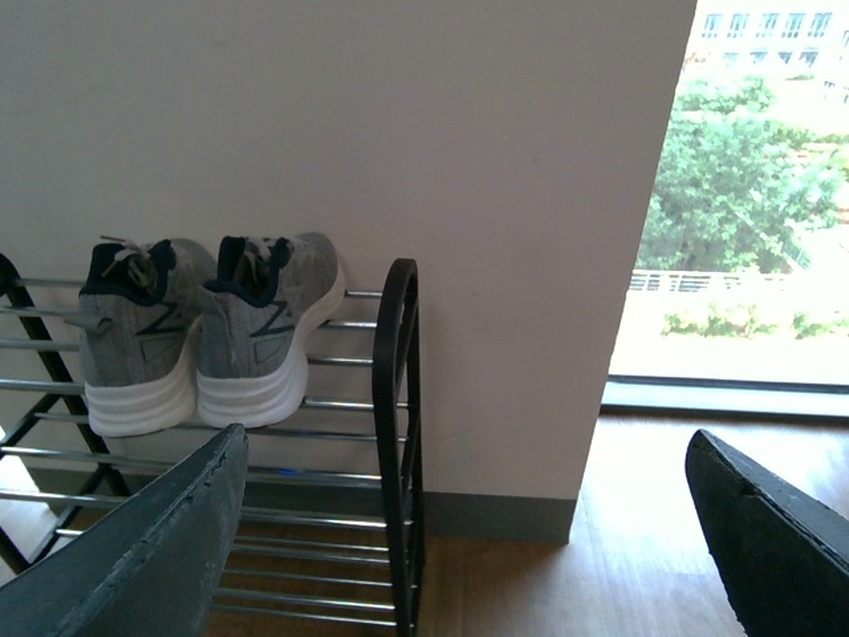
How much further along its pointing direction must the tool tip go to reach the level of the sneaker seen at [279, 288] in cm? No need to be exact. 27
How much left-right adjustment before the fingers are lined up with the sneaker seen at [279, 288] in cm? No need to be exact. left by 12
